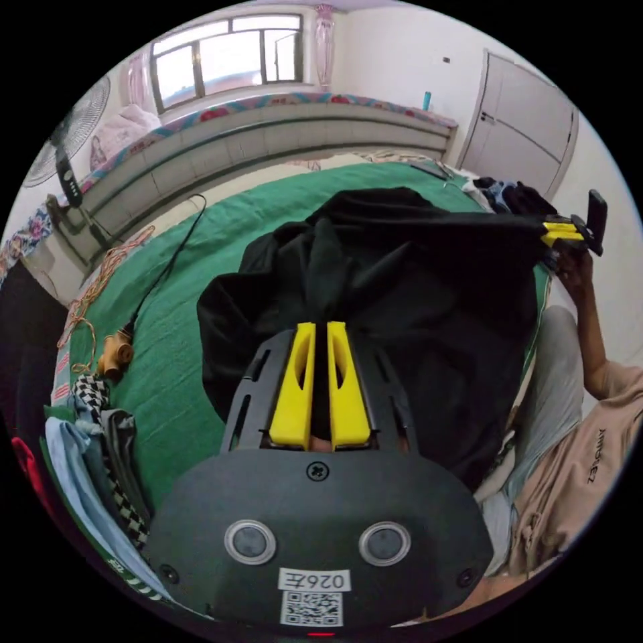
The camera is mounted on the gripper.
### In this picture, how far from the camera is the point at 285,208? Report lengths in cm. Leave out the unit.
37.6

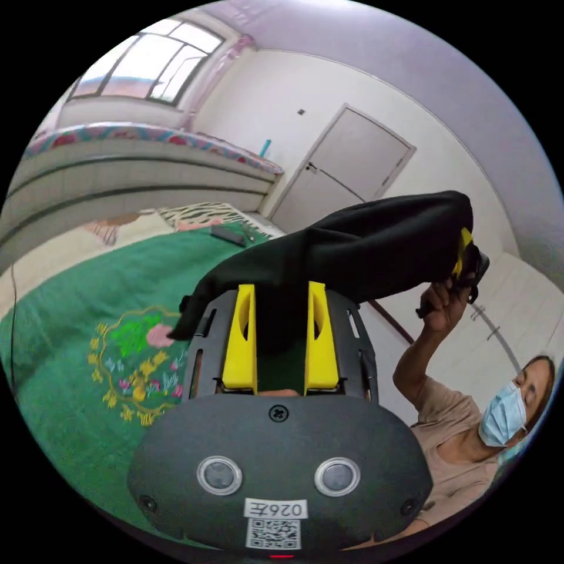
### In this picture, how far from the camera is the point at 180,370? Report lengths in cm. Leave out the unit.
26.7

